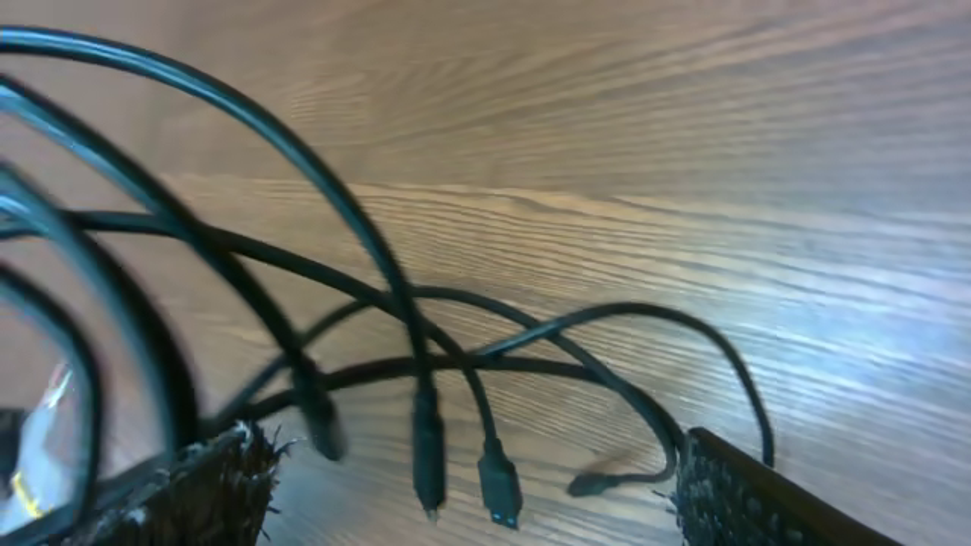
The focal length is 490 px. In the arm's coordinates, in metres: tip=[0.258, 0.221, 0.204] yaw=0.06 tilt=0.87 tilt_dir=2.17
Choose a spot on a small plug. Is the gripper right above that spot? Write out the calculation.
Small plug: pixel (592, 483)
Spot straight below the gripper: (682, 428)
Offset right in the picture ≈ -0.053 m
Offset up in the picture ≈ -0.032 m
Picture right, in the arm's axes = (cos(yaw), sin(yaw)) = (cos(0.06), sin(0.06)) = (0.998, 0.060)
Picture up, in the arm's axes = (-sin(yaw), cos(yaw)) = (-0.060, 0.998)
Move = offset right × picture right + offset up × picture up = -0.053 × (0.998, 0.060) + (-0.032) × (-0.060, 0.998) = (-0.051, -0.035) m
New position = tip + move = (0.258, 0.221) + (-0.051, -0.035) = (0.207, 0.186) m
Length of the move = √((-0.051)² + (-0.035)²) = 0.062 m
Lined up (within 0.02 m)? 0.062 ≥ 0.02, so no
